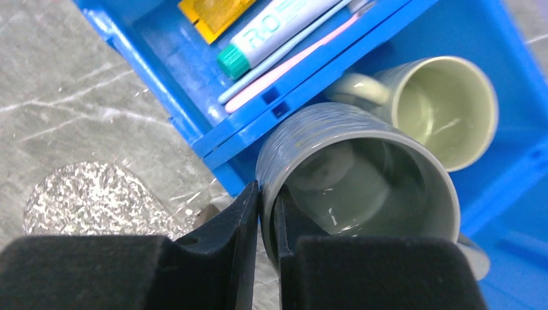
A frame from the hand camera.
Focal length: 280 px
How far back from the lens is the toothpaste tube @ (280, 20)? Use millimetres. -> 257
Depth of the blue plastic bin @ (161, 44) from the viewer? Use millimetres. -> 262
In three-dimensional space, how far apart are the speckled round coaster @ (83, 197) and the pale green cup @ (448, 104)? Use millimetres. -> 359
